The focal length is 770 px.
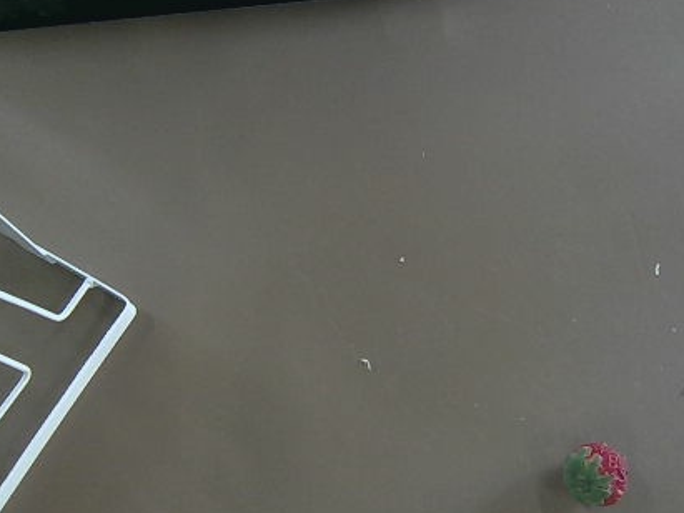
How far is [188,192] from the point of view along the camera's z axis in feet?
1.486

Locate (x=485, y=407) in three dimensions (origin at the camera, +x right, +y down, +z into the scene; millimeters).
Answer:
(77, 81, 409)

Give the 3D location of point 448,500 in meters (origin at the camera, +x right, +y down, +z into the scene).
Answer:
(0.055, 0.127, 0.392)

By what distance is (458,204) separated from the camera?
1.474 ft

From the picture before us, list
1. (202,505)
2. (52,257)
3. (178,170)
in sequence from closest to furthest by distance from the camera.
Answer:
1. (202,505)
2. (52,257)
3. (178,170)

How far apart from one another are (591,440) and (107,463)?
0.835 feet

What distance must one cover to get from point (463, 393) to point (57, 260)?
0.230m

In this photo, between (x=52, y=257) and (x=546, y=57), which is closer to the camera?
(x=52, y=257)

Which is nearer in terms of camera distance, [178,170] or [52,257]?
[52,257]

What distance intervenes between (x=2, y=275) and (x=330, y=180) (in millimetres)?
187

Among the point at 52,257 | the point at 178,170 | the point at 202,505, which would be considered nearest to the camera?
the point at 202,505

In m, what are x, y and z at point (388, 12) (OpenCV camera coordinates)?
(0.030, -0.152, 0.494)

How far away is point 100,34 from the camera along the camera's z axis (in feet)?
1.603

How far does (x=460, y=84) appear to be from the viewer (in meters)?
0.476

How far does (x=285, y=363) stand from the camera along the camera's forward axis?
0.418 m

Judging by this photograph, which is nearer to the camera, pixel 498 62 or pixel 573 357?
pixel 573 357

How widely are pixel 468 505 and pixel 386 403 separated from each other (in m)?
0.068

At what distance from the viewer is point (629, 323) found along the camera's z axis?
42.4cm

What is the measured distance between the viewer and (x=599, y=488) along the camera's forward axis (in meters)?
0.367

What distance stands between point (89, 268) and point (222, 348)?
8.7 cm

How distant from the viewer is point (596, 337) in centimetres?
42.1

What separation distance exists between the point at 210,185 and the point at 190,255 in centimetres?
4.4

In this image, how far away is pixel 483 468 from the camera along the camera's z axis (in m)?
0.398
